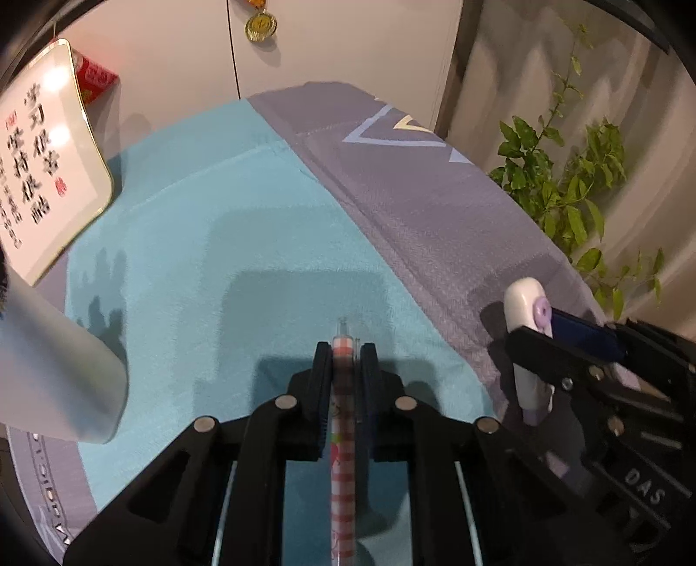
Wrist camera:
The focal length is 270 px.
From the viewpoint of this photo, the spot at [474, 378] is 12.4 centimetres away.
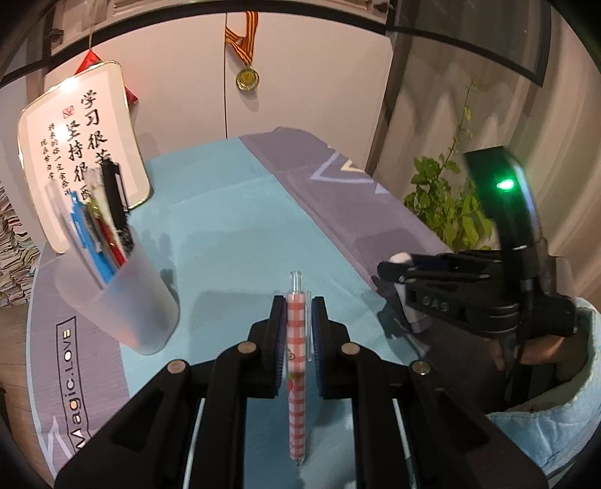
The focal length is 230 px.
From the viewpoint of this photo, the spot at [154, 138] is 47.3 centimetres away.
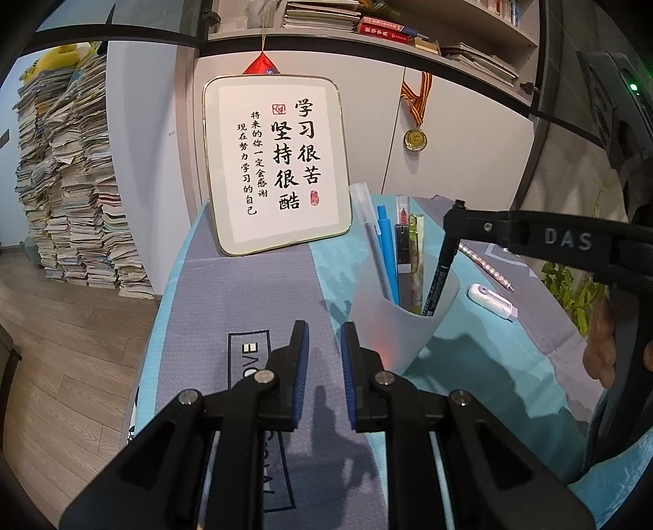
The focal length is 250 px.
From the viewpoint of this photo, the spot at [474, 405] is 5.9 centimetres away.
